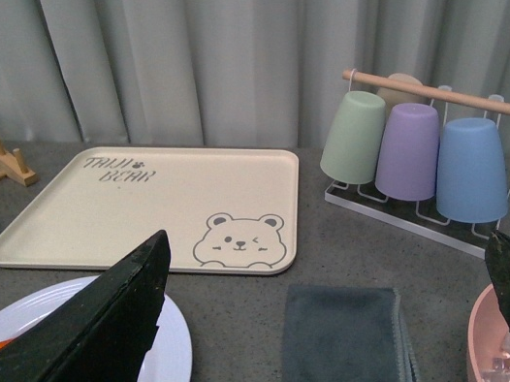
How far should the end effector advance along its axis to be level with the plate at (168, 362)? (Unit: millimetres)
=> roughly 126 millimetres
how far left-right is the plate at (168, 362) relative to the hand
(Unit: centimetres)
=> 11.6 centimetres left
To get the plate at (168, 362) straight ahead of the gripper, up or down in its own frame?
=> down
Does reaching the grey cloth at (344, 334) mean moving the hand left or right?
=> right
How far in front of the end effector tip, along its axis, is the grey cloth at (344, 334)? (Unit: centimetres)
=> roughly 16.4 centimetres
